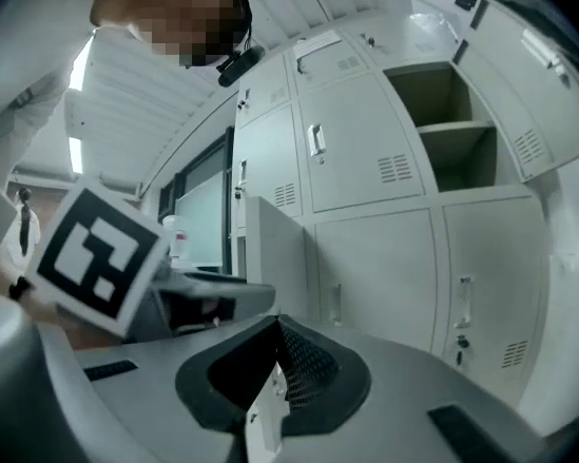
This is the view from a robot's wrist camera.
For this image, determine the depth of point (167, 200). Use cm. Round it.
298 centimetres
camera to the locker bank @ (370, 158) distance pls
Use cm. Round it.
35 centimetres
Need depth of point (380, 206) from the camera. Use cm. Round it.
34 centimetres
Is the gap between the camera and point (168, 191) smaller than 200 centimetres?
no
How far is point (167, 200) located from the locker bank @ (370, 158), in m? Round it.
3.96 metres
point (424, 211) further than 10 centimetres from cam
yes
